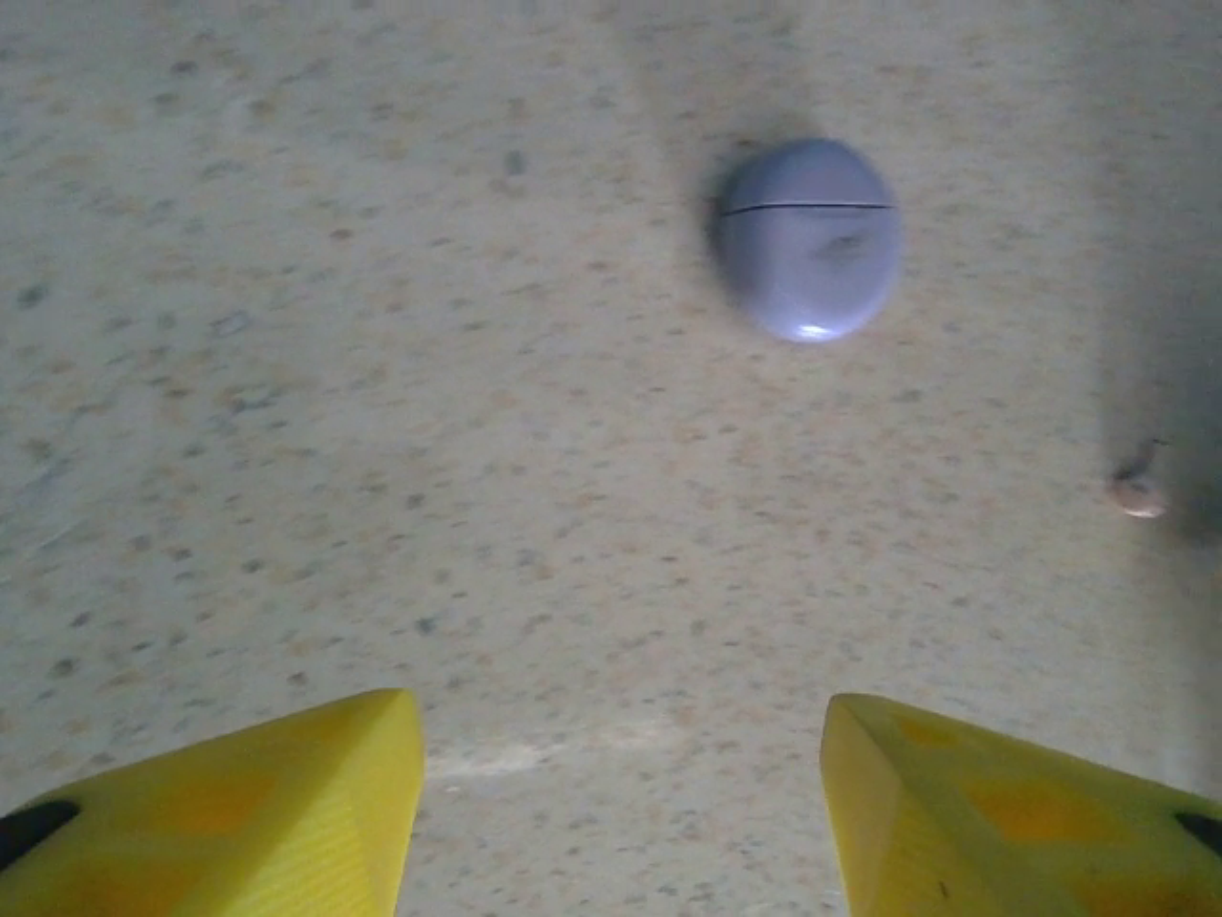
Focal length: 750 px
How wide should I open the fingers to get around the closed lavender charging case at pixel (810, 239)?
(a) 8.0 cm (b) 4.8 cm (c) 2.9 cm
b
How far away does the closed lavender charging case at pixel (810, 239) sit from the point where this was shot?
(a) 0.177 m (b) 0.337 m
a
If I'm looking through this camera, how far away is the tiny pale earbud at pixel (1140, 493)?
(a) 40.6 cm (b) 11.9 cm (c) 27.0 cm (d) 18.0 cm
c
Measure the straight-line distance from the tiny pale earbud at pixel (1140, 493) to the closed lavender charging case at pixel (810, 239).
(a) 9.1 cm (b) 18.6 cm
b
